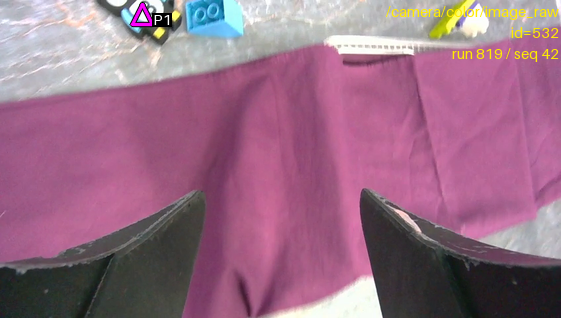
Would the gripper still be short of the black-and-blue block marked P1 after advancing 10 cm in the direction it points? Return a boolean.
True
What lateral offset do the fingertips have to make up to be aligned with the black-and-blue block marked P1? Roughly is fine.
Measured sideways from the fingers, the position of the black-and-blue block marked P1 is 14 cm to the left.
